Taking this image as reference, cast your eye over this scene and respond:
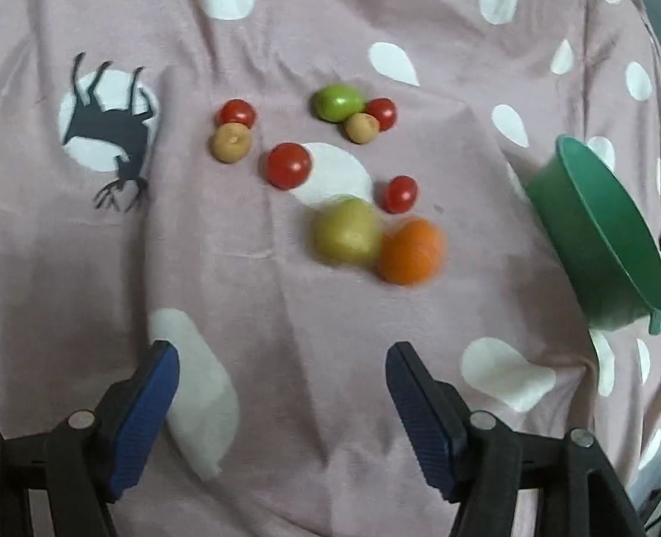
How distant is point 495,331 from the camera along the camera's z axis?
229 millimetres

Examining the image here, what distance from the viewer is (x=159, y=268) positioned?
145 millimetres

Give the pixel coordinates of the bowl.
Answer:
(601, 234)

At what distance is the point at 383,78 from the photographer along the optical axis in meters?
0.30

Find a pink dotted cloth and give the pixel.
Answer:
(49, 281)

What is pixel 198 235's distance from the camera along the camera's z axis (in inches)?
7.17

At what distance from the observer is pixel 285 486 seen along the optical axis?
12.4 centimetres

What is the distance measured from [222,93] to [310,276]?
0.16 m

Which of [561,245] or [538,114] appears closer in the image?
[561,245]

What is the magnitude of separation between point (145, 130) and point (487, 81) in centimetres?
41.5

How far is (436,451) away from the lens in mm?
76

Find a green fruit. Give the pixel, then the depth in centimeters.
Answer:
(337,102), 27.0 centimeters

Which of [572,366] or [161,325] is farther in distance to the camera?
[572,366]

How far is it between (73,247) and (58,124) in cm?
7.9

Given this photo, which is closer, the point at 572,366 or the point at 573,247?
the point at 572,366

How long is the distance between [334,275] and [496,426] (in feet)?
0.48

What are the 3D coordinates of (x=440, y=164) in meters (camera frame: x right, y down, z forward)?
(0.099, -0.090, 0.303)

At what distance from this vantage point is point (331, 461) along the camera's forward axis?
5.14 inches

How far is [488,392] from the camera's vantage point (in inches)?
7.02

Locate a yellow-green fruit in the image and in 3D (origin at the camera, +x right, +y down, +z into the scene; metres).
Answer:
(345, 231), at (0.008, -0.021, 0.205)

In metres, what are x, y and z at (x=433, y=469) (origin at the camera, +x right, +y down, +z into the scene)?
(0.026, 0.048, 0.075)
